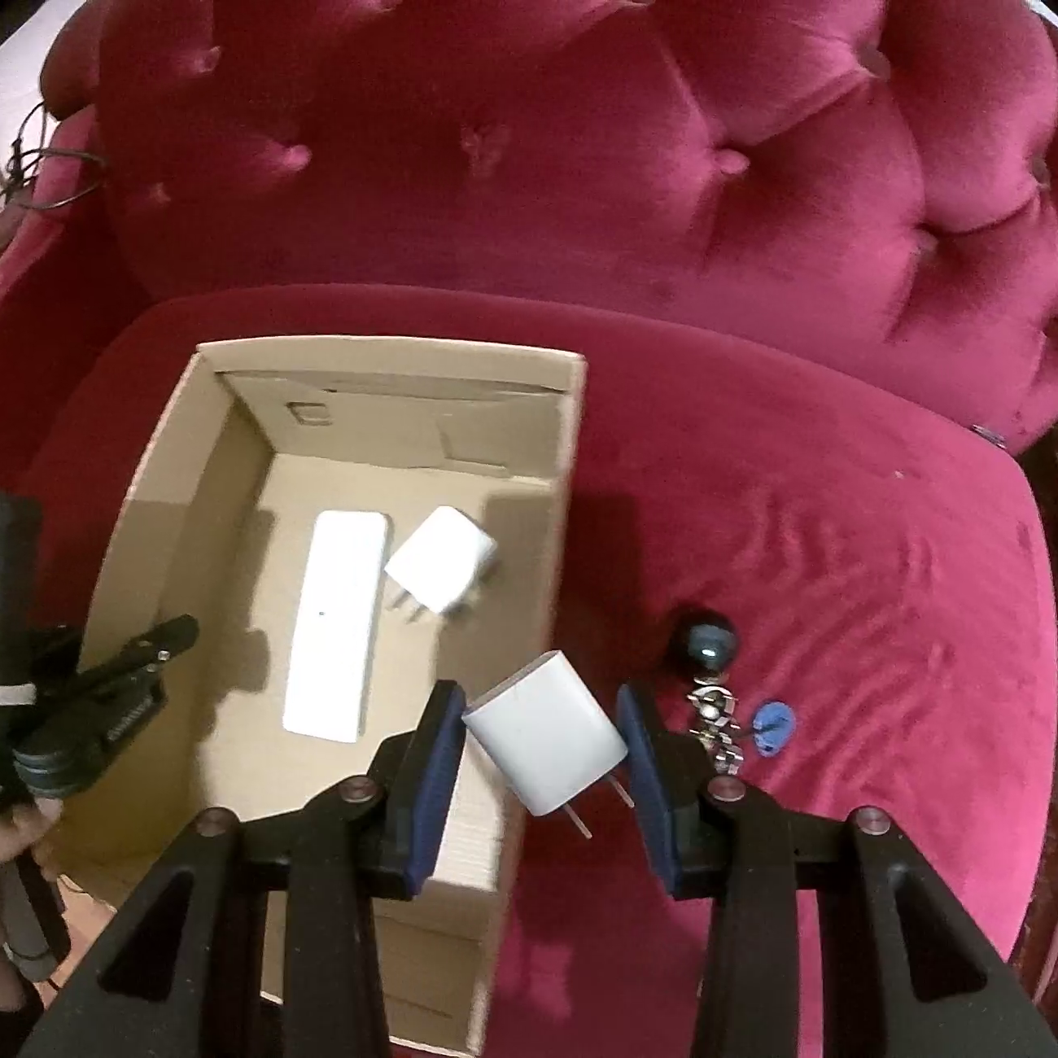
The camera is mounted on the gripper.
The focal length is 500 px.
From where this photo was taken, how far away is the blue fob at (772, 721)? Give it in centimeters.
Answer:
Approximately 26.4 cm.
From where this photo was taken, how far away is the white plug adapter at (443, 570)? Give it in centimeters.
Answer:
Approximately 26.3 cm.
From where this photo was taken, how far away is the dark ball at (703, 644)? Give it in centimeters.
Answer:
Approximately 24.3 cm.
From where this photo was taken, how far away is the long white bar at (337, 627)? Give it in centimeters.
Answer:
Approximately 26.0 cm.
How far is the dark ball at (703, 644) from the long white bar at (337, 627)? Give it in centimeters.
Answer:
I'd say 19.5 cm.
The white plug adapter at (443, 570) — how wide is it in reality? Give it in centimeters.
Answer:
It measures about 5.3 cm.
